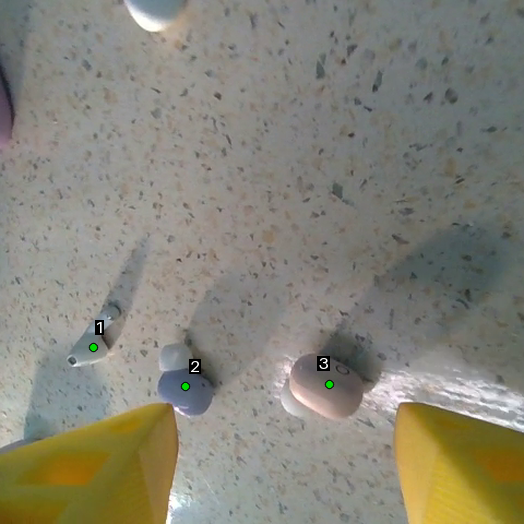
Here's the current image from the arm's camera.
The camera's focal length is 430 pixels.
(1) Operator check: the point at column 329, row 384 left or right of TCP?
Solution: right
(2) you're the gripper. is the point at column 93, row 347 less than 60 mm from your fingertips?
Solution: no
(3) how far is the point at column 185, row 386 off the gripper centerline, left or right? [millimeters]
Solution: left 35 mm
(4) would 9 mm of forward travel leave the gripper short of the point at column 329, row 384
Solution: yes
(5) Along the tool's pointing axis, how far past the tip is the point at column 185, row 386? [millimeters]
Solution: 48 mm
